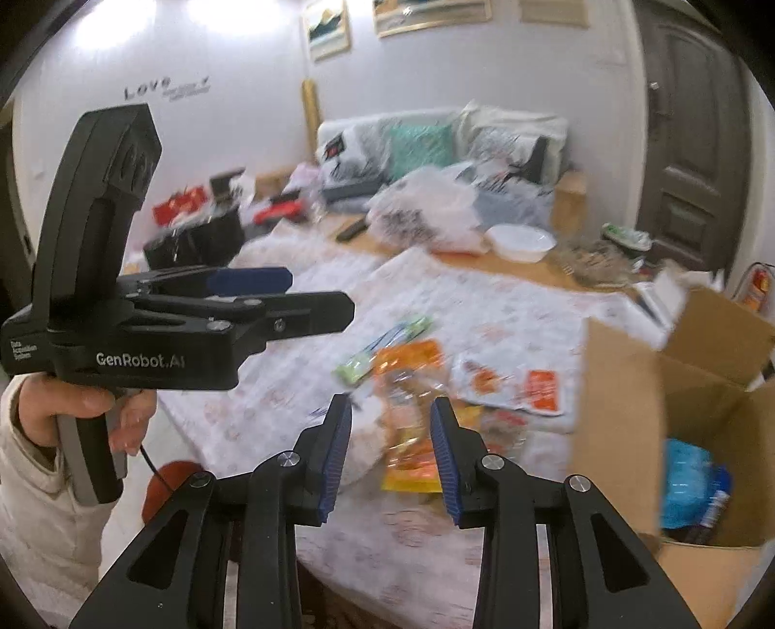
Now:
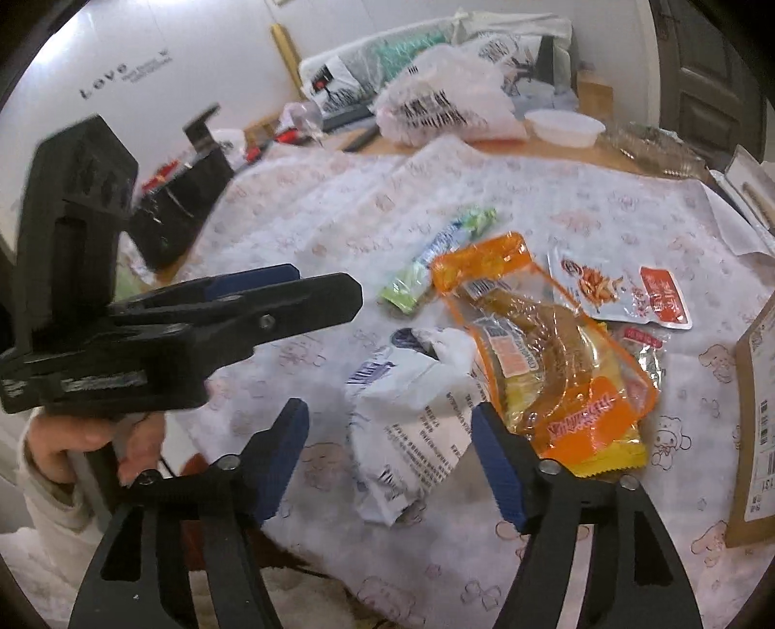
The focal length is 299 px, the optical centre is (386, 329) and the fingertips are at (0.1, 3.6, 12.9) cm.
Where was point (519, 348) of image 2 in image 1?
[413, 412]
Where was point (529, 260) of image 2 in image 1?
[441, 359]
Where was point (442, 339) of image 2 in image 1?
[366, 401]
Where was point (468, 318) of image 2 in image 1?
[387, 392]
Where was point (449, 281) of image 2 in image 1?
[383, 367]
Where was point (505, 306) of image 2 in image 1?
[411, 387]
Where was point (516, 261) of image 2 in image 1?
[431, 359]
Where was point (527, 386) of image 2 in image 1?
[409, 435]
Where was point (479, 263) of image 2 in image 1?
[406, 358]
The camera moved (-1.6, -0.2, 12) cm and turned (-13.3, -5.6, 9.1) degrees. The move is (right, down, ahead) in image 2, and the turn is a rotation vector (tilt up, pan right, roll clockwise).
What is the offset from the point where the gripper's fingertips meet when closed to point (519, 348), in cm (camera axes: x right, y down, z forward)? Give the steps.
Same point in image 1: (413, 412)
Lens distortion: too large to triangulate
Depth by eye ≈ 15.1 cm
Right of the camera ≈ 7.3 cm
Down from the camera ≈ 1.0 cm
From the fingertips = (right, down, depth) - fingertips = (7.3, 1.0, 15.1) - (0.1, 3.6, 12.9) = (7.2, -2.6, 2.2) cm
Is that point where the fingertips would close? no
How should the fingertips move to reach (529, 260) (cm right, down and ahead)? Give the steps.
Same point in image 1: (441, 359)
Lens distortion: too large to triangulate
Depth by eye ≈ 20.2 cm
Right of the camera ≈ 10.8 cm
Down from the camera ≈ -5.2 cm
From the fingertips = (right, down, depth) - fingertips = (10.8, -5.2, 20.2) - (0.1, 3.6, 12.9) = (10.7, -8.8, 7.3) cm
Is that point where the fingertips would close? no
